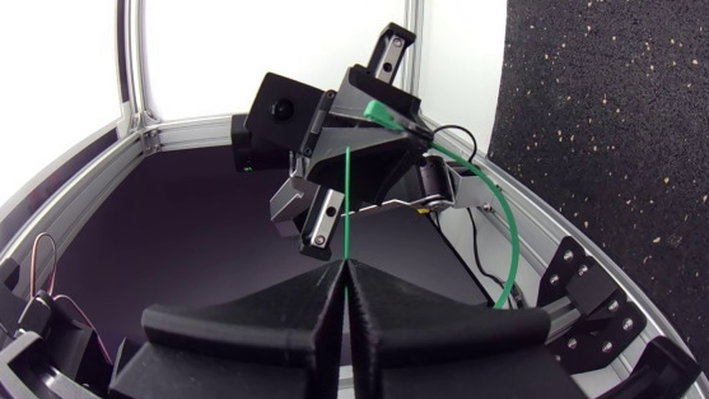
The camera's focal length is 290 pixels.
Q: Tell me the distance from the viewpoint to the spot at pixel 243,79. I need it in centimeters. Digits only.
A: 67.1
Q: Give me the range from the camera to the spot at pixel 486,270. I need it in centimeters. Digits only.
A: 50.5
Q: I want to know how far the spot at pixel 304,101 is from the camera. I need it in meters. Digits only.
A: 0.185
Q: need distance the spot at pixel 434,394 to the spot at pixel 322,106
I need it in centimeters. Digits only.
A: 17.4
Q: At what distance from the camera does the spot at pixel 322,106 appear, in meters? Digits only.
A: 0.180
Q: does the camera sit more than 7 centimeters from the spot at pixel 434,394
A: no
